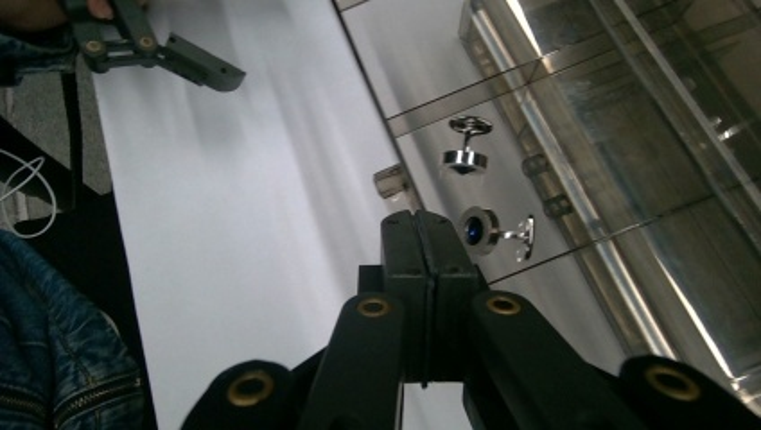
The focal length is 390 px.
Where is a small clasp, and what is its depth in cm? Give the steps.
Position in the image: (390, 180)
Edges: (376, 189), (406, 173)
Apparent span = sqrt((406 - 376)^2 + (189 - 173)^2) = 34 px
Real span: about 1.2 cm
Distance from the camera = focal length * real span / apparent span = 390 * 1.2 / 34 = 13.8 cm
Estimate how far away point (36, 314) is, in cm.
28.4
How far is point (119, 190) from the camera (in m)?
0.244
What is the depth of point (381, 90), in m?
0.251
